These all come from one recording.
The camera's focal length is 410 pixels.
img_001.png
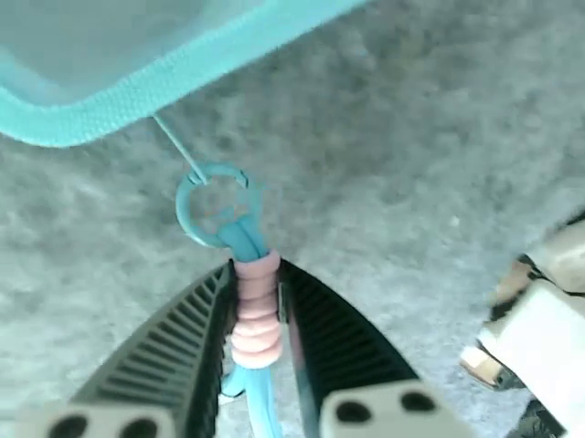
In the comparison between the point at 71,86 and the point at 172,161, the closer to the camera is the point at 71,86.
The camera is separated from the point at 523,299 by 21.5 centimeters.
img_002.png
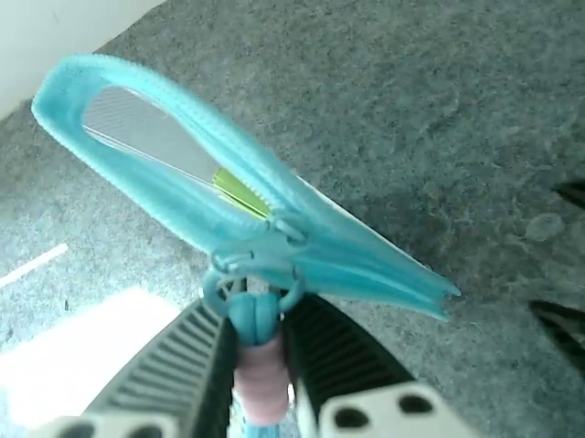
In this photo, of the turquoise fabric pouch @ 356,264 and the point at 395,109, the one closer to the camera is the turquoise fabric pouch @ 356,264.
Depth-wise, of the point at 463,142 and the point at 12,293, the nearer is the point at 463,142.
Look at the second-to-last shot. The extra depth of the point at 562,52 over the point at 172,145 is 2.2 centimeters.
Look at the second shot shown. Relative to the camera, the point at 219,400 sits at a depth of 9.0 centimeters.
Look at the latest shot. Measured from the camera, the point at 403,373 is 8.6 centimeters away.
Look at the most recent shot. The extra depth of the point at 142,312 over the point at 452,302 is 7.4 centimeters.
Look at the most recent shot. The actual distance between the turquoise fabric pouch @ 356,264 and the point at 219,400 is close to 6.4 centimeters.
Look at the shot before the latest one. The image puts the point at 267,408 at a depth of 13.5 centimeters.
